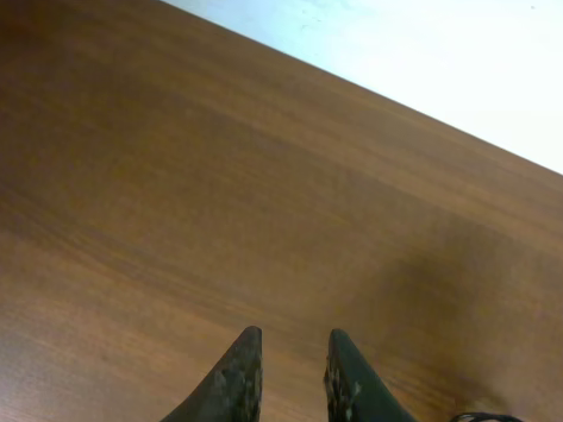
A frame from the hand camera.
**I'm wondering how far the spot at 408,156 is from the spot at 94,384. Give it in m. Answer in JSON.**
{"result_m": 0.527}

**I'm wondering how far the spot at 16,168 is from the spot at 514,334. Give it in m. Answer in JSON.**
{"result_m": 0.720}

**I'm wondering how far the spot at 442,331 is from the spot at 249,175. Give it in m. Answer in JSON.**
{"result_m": 0.345}

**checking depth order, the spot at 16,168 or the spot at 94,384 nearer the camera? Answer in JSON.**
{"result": "spot at 94,384"}

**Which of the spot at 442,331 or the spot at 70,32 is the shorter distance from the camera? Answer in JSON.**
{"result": "spot at 442,331"}

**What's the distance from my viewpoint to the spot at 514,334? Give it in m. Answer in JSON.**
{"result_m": 0.521}

